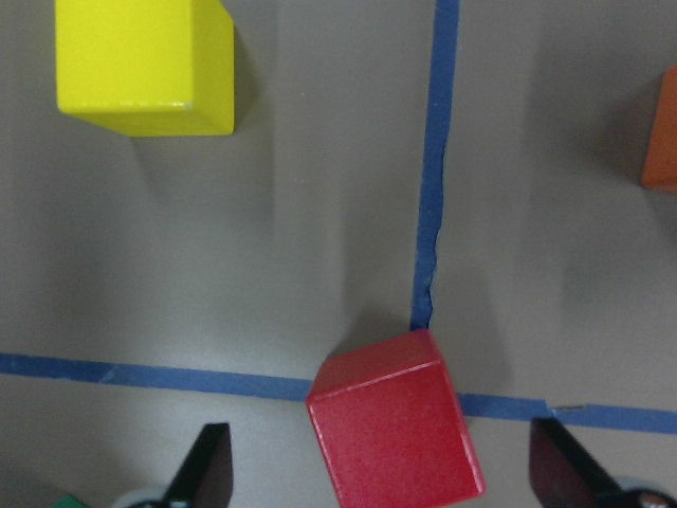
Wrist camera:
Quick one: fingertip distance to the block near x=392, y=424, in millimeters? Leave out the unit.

7

